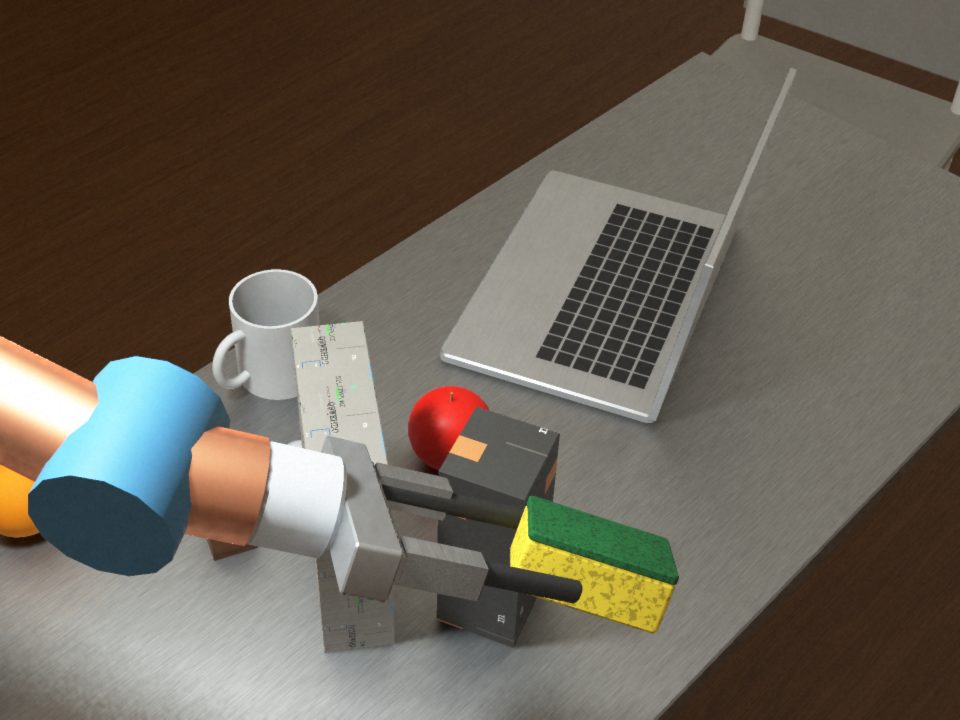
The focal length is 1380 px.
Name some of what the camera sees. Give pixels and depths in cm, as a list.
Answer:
- laptop (600, 290): 142.4 cm

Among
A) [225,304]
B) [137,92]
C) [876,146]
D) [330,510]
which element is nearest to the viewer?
[330,510]

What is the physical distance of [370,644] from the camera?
3.679 ft

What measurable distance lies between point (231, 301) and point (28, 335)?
133.4 centimetres

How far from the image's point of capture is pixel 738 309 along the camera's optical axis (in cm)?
142.9

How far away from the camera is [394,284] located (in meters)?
1.441

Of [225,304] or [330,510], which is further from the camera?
[225,304]

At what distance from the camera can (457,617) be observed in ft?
3.707

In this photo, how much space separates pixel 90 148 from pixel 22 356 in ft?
7.310

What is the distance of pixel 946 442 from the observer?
2357 millimetres

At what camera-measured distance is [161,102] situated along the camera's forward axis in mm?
3005

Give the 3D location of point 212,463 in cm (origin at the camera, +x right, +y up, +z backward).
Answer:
(-14.7, -5.7, -75.7)

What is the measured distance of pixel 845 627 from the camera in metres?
2.081

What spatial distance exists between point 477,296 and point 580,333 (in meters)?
0.116

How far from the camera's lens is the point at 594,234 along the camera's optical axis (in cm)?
149.0

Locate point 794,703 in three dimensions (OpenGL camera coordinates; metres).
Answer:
(0.453, -0.495, -1.985)

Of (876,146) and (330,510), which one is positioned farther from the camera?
(876,146)

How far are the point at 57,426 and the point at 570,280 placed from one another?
2.531 feet
